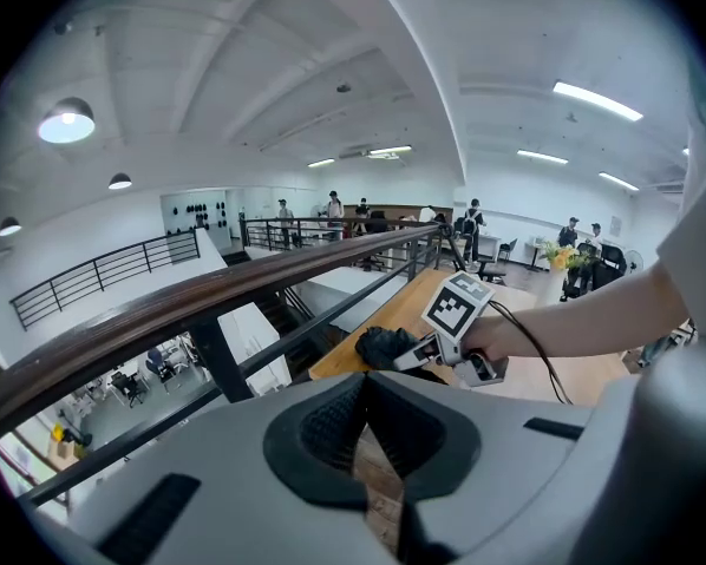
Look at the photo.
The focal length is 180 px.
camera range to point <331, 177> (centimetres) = 668.5
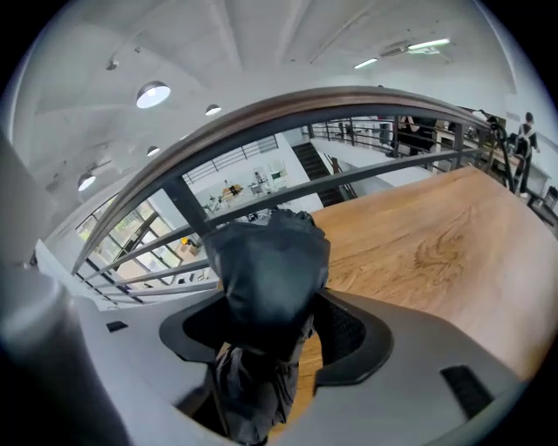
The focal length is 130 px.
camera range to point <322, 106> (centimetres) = 22.4
